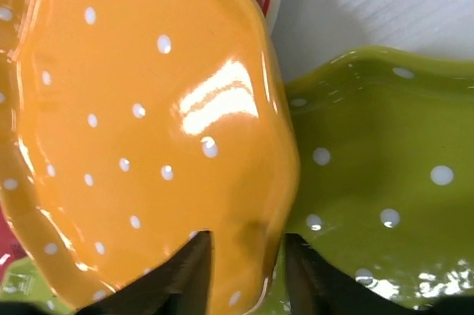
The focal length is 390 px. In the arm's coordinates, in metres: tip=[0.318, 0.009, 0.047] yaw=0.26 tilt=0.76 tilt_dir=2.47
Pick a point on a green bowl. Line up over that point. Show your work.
Green bowl: at (431, 197)
Spot straight below the gripper: (254, 235)
Gap right in the image: about 0.059 m
Gap up in the image: about 0.016 m
Image right, in the arm's axes = (cos(yaw), sin(yaw)) = (cos(0.26), sin(0.26)) = (0.966, 0.257)
Image up, in the arm's axes = (-sin(yaw), cos(yaw)) = (-0.257, 0.966)
Move = gap right * image right + gap up * image up = 0.059 * (0.966, 0.257) + 0.016 * (-0.257, 0.966) = (0.053, 0.031) m
New position = tip + move = (0.318, 0.009) + (0.053, 0.031) = (0.371, 0.040) m
Length of the move = sqrt(0.053^2 + 0.031^2) = 0.061 m
Lined up before moving (within 0.02 m)? 0.061 >= 0.02, so no
